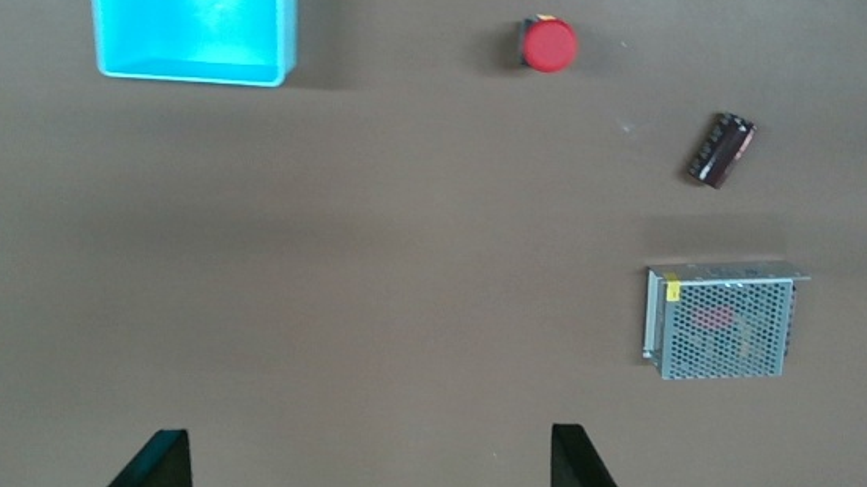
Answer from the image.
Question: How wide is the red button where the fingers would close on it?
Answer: approximately 4.2 centimetres

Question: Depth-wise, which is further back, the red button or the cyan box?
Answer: the cyan box

